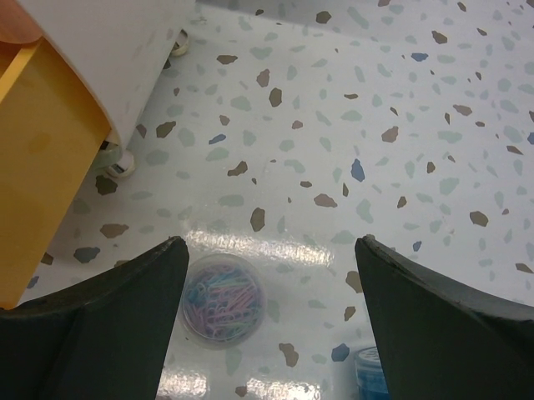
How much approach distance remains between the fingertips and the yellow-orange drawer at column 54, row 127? 1.4 inches.
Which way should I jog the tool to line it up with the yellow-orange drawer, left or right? Left.
